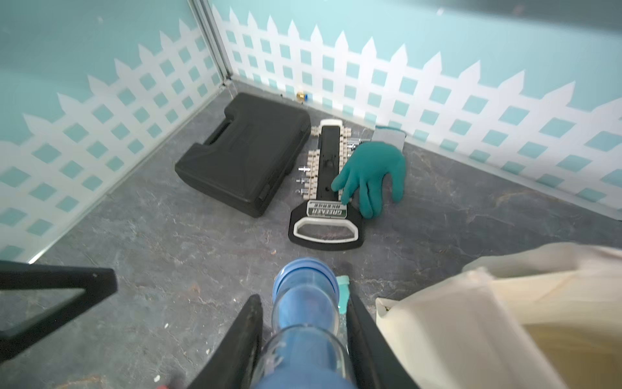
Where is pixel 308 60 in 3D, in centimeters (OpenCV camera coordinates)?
(0.5, -29.0, 52.4)

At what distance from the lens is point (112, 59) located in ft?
1.528

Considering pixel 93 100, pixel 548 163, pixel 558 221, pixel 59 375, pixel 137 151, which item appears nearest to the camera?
pixel 59 375

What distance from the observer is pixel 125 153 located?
1.815 ft

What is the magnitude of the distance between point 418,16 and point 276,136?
0.993 feet

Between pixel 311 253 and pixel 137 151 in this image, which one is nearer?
pixel 311 253

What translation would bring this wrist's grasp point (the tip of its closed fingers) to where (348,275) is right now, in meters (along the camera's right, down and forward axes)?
(0.068, 0.080, 0.258)

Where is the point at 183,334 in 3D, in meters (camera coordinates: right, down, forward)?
(-0.186, 0.204, 0.329)

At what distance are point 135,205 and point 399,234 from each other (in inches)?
20.77

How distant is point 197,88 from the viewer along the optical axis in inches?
25.93

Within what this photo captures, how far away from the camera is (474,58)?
0.352 meters

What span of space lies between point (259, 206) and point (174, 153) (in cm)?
29.1

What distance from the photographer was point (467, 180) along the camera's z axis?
421 mm

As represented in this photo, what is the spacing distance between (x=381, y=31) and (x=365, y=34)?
31mm

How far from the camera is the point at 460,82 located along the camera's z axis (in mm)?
385

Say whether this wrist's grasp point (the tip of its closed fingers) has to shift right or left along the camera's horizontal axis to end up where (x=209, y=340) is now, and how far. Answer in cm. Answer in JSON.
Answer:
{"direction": "left", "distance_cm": 14.4}

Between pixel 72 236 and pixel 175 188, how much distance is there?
8.10 inches

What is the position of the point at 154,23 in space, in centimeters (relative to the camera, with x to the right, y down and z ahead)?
(-35.3, -36.0, 50.5)

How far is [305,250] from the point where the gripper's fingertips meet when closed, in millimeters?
288

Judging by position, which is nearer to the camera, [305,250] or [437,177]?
[305,250]

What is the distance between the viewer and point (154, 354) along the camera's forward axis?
318 millimetres

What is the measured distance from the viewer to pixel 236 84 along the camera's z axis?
660 mm

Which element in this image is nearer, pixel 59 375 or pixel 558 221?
pixel 59 375

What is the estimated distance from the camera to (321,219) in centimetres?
39.2

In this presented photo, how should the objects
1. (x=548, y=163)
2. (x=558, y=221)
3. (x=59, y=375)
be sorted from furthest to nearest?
(x=548, y=163) > (x=558, y=221) > (x=59, y=375)

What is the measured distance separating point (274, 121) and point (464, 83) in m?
0.354

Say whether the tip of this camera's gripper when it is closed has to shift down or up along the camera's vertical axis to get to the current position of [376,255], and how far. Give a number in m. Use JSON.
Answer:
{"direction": "down", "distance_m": 0.053}
